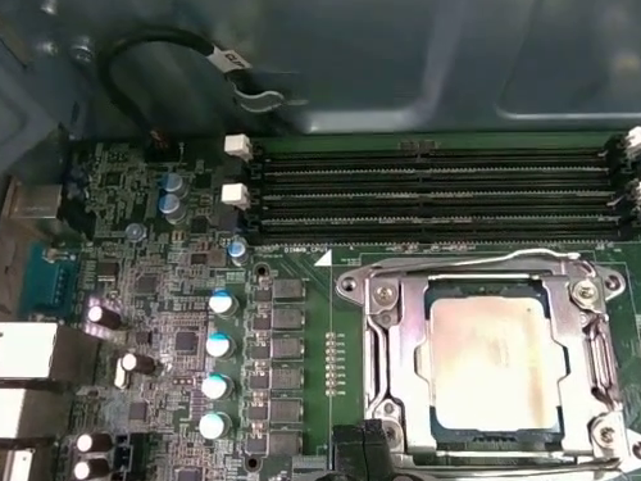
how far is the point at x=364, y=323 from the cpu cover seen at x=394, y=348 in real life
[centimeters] about 1.3 centimetres
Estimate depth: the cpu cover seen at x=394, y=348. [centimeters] about 17.0 centimetres
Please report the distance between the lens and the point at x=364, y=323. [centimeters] about 17.7 centimetres
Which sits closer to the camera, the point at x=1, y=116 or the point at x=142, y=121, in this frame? the point at x=1, y=116
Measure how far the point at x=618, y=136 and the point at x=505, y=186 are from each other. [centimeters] about 4.3 centimetres
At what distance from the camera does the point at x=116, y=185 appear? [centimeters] about 20.4 centimetres
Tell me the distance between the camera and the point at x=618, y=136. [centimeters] about 18.3 centimetres
